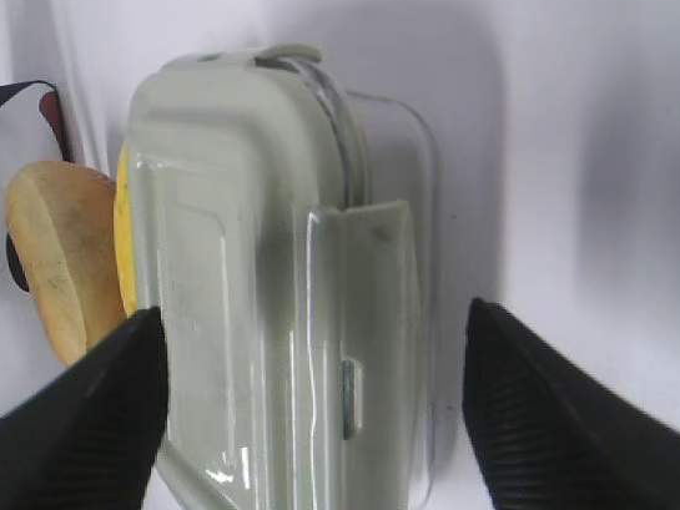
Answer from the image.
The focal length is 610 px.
The forward distance from the fingertips along the approach axis to the lunch box at column 281, row 317 is 2.0 centimetres.
Measured sideways from the fingers, the position of the lunch box at column 281, row 317 is 0.7 centimetres left.
